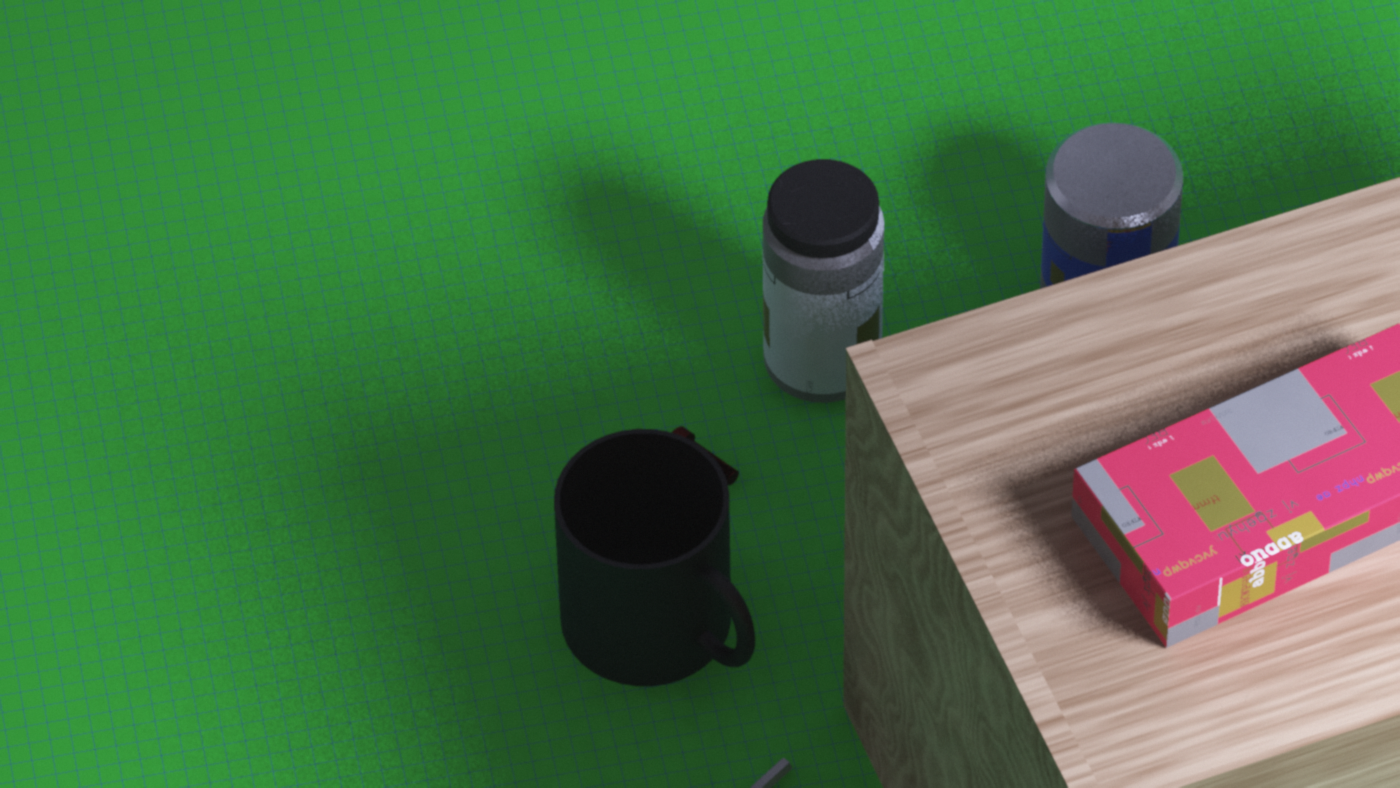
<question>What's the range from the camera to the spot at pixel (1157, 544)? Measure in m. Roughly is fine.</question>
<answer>2.9 m</answer>
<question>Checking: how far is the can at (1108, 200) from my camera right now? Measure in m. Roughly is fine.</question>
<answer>3.3 m</answer>
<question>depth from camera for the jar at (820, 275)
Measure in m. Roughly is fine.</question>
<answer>3.2 m</answer>
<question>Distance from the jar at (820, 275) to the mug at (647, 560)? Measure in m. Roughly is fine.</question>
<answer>0.2 m</answer>
